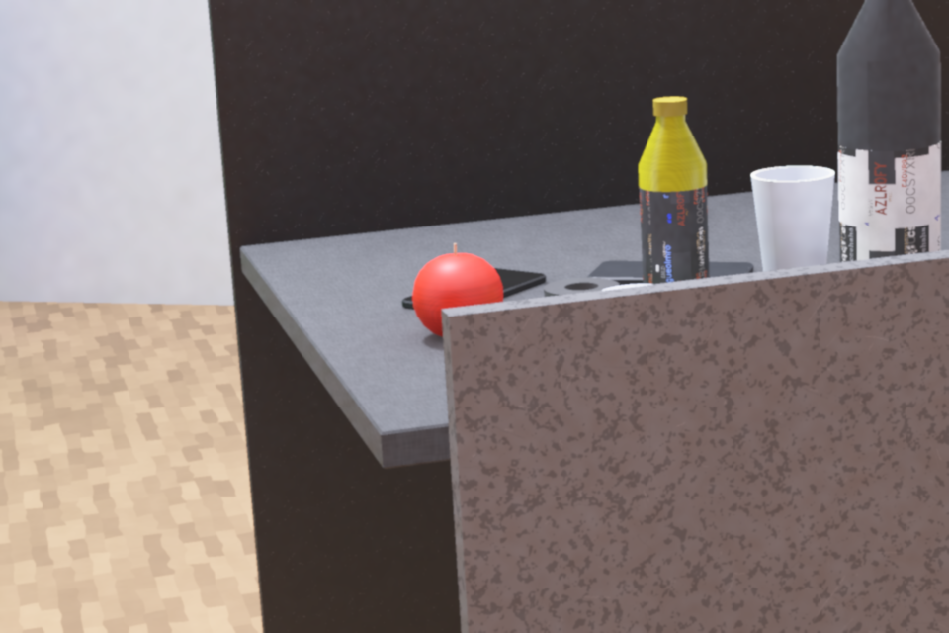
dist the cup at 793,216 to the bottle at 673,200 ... 0.12 m
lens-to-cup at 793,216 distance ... 1.88 m
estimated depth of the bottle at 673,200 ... 1.84 m
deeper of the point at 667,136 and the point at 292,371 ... the point at 292,371
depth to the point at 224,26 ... 2.23 m
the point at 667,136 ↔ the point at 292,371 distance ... 0.66 m
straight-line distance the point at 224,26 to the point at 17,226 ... 3.22 m
